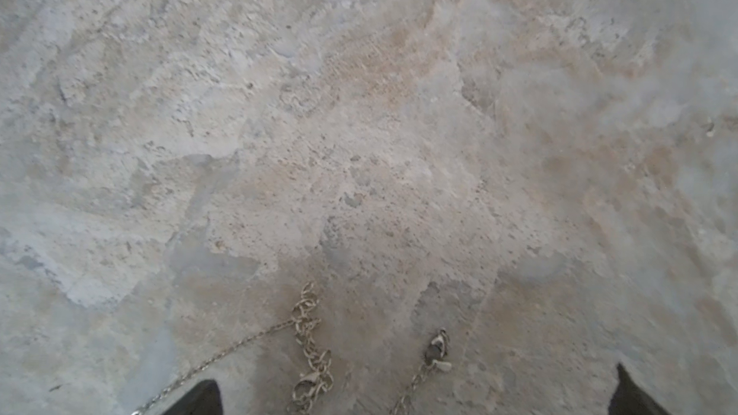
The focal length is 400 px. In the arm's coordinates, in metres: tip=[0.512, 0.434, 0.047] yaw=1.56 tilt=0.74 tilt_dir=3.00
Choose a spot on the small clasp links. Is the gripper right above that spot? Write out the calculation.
Small clasp links: pixel (311, 361)
Where the gripper would land: (404, 380)
Error right in the picture: about -0.026 m
Error up in the picture: about 0.006 m
Picture right, in the arm's axes = (cos(yaw), sin(yaw)) = (cos(1.56), sin(1.56)) = (0.011, 1.000)
Picture up, in the arm's axes = (-sin(yaw), cos(yaw)) = (-1.000, 0.011)
Move = error right * picture right + error up * picture up = -0.026 * (0.011, 1.000) + 0.006 * (-1.000, 0.011) = (-0.006, -0.026) m
Target = tip + move = (0.512, 0.434) + (-0.006, -0.026) = (0.506, 0.408) m
Distance to move = sqrt((-0.006)^2 + (-0.026)^2) = 0.027 m
Lined up (within 0.02 m)? 0.027 >= 0.02, so no
